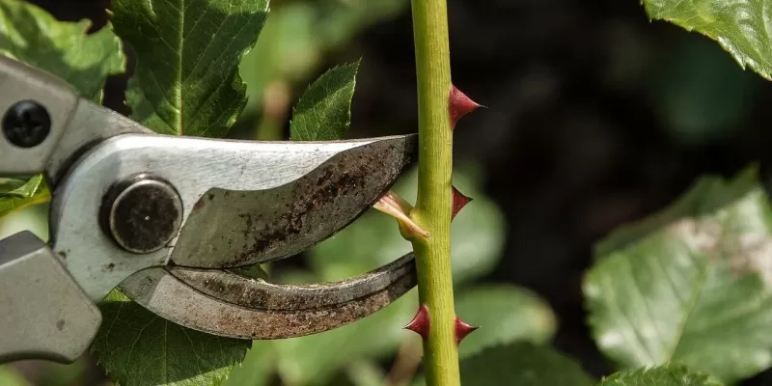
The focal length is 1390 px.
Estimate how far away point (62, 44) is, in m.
0.329
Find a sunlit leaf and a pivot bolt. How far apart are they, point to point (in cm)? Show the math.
Sunlit leaf: at (325, 106), depth ~ 27.1 cm
Pivot bolt: at (142, 213), depth ~ 25.6 cm
Offset in the image plane ~ 3.9 cm
Depth offset = 27.1 - 25.6 = 1.5 cm
Distance = sqrt(offset in the image plane**2 + depth offset**2) = sqrt(3.9**2 + 1.5**2) = 4.2 cm
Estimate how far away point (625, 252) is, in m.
0.368
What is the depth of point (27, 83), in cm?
24.4
